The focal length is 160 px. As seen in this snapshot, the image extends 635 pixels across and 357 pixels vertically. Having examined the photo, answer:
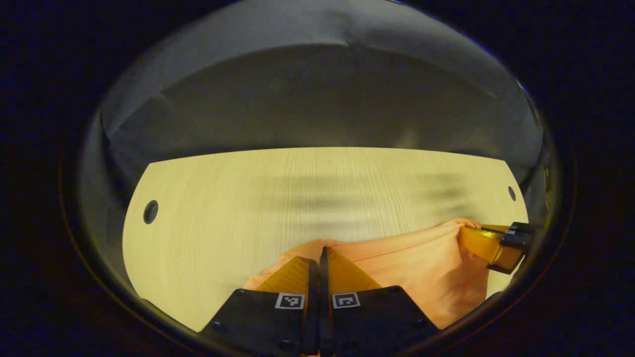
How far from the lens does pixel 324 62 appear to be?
7.41 inches

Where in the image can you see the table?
(223, 208)

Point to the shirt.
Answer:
[426,267]
